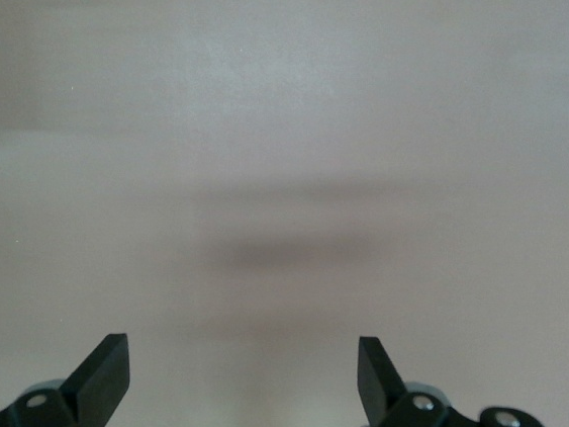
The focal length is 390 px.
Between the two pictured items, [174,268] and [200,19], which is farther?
[174,268]

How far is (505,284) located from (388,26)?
423 millimetres

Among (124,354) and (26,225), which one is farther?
(26,225)

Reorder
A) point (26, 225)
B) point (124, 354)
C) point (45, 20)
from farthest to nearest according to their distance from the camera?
point (26, 225) → point (45, 20) → point (124, 354)

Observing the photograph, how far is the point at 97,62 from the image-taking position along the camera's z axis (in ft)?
1.708

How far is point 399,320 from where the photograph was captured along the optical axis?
620mm

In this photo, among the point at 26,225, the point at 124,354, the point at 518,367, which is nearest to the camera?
the point at 124,354

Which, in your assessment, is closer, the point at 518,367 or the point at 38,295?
the point at 38,295

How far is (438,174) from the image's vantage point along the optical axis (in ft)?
1.866

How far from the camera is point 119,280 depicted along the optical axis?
593 millimetres

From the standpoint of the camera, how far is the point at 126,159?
0.552 m

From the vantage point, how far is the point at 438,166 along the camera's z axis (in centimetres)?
56.6

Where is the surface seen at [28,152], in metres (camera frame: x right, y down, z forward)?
(-0.368, -0.088, 0.546)

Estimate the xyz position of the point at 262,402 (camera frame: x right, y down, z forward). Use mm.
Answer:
(-37, 310, 647)

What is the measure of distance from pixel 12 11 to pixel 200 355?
56.2cm

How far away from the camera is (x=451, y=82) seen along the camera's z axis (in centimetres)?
54.0

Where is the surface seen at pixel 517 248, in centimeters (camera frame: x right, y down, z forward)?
(35.2, 5.2, 59.8)

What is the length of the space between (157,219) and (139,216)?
2.6 centimetres

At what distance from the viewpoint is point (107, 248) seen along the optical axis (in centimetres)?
58.1

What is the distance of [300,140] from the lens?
55.2 centimetres

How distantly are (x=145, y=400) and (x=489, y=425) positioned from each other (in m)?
0.662

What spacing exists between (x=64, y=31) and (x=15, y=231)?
0.298 m

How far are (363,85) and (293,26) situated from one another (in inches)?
4.85
